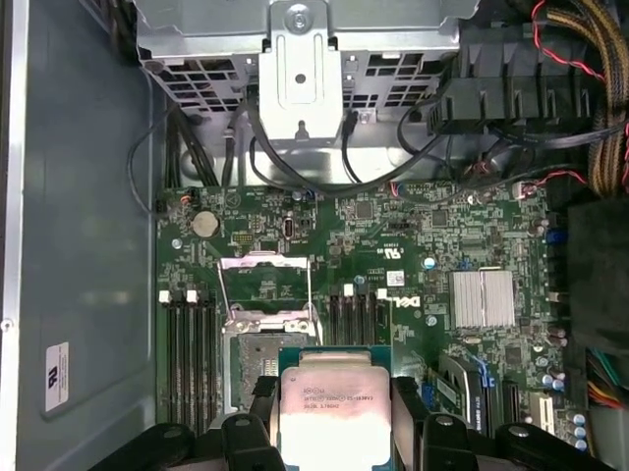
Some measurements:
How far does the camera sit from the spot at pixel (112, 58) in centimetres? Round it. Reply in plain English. Roughly 25 centimetres from the viewpoint.
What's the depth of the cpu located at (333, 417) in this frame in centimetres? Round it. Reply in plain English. Estimated at 15 centimetres.
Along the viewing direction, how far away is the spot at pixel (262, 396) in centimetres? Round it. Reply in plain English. Around 13 centimetres.
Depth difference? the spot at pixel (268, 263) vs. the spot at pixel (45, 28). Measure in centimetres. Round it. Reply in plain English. 12 centimetres, approximately.
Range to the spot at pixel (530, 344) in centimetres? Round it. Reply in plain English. Depth: 29 centimetres.
